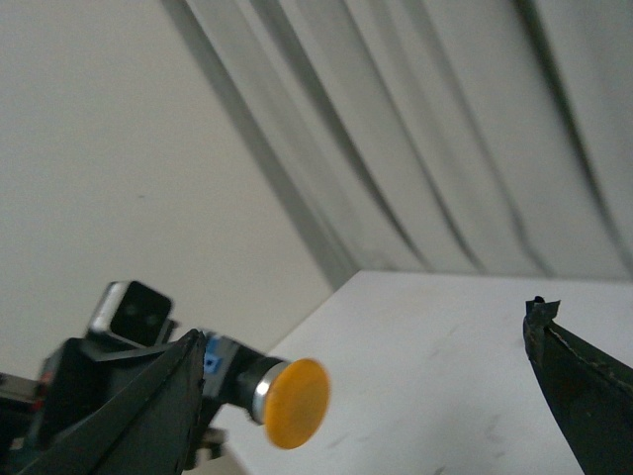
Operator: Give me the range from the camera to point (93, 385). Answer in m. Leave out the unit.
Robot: 0.215
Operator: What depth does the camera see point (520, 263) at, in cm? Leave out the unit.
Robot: 59.3
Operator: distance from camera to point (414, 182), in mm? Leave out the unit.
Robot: 625
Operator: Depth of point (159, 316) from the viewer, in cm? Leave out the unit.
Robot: 28.2
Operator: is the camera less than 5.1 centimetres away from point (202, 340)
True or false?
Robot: false
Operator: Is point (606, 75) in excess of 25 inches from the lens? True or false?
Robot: false
